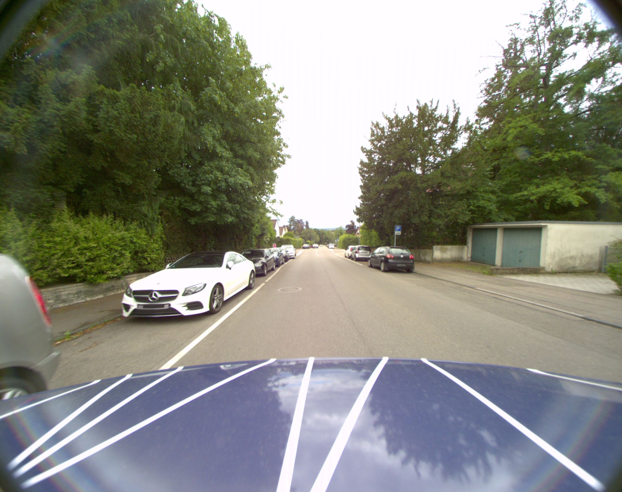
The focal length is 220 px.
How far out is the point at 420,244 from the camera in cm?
1747

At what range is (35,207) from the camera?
455cm

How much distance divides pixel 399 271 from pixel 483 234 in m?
6.48

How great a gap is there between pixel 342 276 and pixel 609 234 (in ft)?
41.7

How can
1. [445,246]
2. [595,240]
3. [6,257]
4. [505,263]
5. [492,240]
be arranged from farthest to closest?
[445,246] > [492,240] > [505,263] > [595,240] > [6,257]

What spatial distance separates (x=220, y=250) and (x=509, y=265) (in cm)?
1779

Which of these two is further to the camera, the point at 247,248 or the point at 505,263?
the point at 247,248

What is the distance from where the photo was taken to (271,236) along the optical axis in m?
29.3

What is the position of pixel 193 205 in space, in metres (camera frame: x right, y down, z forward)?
(-5.31, -1.90, 9.73)

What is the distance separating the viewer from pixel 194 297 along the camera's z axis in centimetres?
458

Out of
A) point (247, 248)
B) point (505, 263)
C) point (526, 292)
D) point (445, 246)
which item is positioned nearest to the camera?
point (526, 292)

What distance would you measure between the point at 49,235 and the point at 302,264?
14.5 meters

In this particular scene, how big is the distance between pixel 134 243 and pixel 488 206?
59.5 ft

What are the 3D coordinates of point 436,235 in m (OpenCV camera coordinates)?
(8.94, -0.93, 15.70)

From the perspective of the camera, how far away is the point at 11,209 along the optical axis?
4210mm

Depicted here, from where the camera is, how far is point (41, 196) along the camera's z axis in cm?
482

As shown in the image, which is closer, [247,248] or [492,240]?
[492,240]

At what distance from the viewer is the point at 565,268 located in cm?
1046

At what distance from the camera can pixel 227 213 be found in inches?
433

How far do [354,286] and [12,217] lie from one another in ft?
29.9

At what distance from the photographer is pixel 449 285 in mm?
8865

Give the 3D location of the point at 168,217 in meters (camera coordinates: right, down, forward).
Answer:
(-5.85, -1.27, 8.91)
